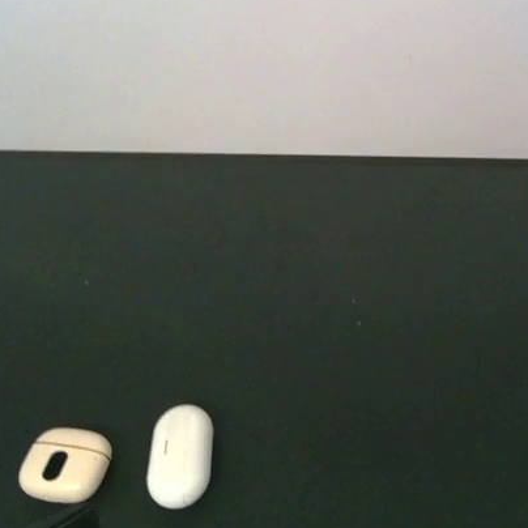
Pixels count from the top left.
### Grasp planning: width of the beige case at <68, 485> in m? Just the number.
0.052

